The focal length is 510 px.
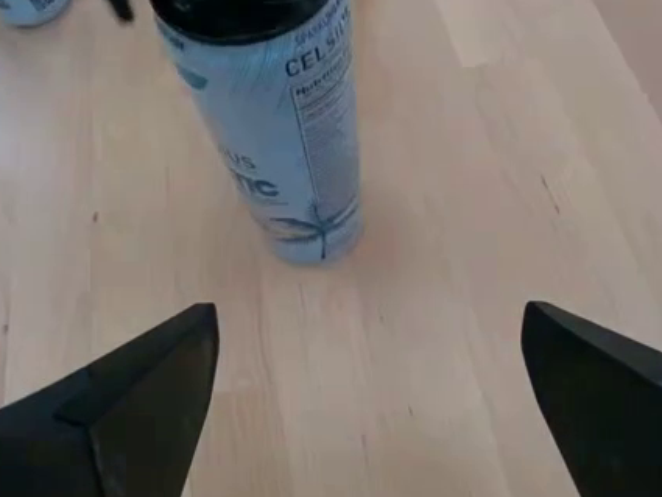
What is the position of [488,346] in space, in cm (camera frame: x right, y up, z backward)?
(7.5, -4.7, -24.5)

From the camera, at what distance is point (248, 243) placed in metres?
0.278

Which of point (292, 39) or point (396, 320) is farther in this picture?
point (396, 320)

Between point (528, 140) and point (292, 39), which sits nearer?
point (292, 39)

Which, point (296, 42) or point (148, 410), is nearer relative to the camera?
point (148, 410)

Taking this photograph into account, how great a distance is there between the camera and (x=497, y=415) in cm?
23.3

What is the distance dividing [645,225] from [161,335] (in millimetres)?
261

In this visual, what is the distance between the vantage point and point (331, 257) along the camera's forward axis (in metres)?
0.263

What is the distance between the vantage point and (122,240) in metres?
0.286

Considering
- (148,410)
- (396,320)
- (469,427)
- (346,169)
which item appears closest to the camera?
(148,410)

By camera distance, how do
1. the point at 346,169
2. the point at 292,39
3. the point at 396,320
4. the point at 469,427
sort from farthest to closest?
the point at 396,320 > the point at 469,427 > the point at 346,169 > the point at 292,39

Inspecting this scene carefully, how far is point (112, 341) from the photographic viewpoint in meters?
0.262

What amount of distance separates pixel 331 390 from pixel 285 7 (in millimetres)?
172

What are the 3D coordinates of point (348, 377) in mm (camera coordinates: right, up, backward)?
(8, -62, -245)

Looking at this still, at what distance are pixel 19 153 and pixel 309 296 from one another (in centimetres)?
21.5

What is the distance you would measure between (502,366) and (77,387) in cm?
21.2

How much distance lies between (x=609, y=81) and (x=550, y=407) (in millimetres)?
268

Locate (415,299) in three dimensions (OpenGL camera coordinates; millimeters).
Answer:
(42, -26, -257)

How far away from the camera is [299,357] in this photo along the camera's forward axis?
251 mm

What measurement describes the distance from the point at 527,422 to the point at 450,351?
1.78 inches

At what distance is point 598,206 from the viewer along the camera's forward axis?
0.268 meters

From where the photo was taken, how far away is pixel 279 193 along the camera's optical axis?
0.647 feet

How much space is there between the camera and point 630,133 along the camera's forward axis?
0.931 feet
